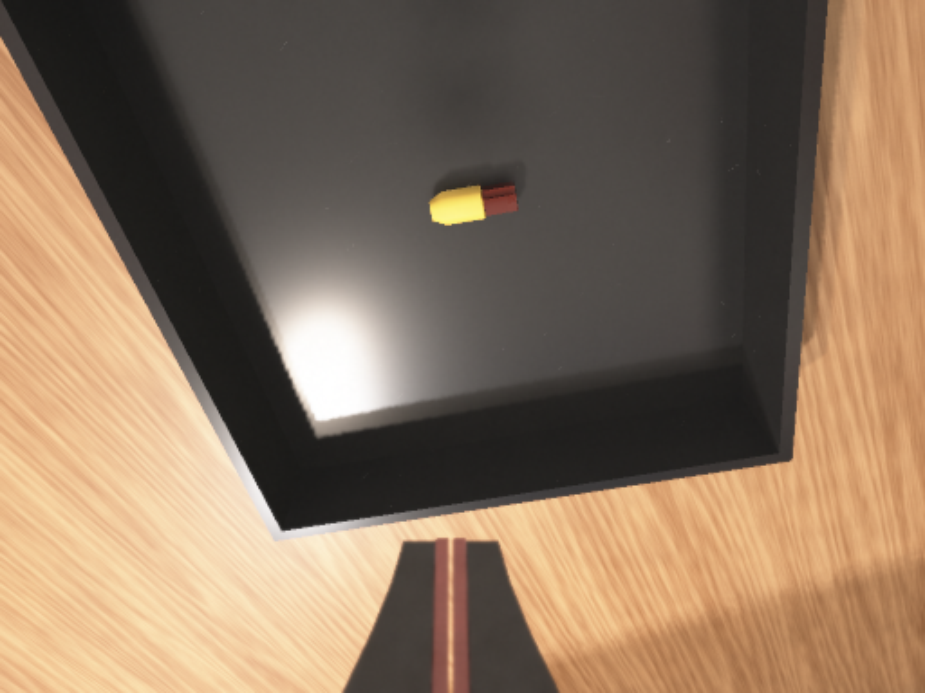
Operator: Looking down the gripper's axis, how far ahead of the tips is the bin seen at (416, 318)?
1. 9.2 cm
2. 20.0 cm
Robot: 2.
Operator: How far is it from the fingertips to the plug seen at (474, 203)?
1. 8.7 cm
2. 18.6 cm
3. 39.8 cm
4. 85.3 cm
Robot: 2.
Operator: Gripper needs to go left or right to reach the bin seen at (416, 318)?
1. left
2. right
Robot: 1.
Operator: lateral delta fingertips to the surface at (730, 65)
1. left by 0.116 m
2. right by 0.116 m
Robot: 2.
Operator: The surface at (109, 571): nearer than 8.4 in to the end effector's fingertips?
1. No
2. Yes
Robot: 1.
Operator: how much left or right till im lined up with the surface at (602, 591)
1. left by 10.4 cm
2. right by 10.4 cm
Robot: 2.
